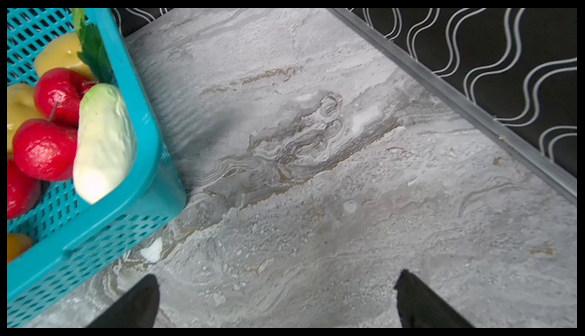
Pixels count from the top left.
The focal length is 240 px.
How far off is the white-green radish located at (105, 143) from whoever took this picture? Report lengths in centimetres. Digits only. 21.9
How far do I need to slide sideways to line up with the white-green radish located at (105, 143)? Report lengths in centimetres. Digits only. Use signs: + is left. 15.5
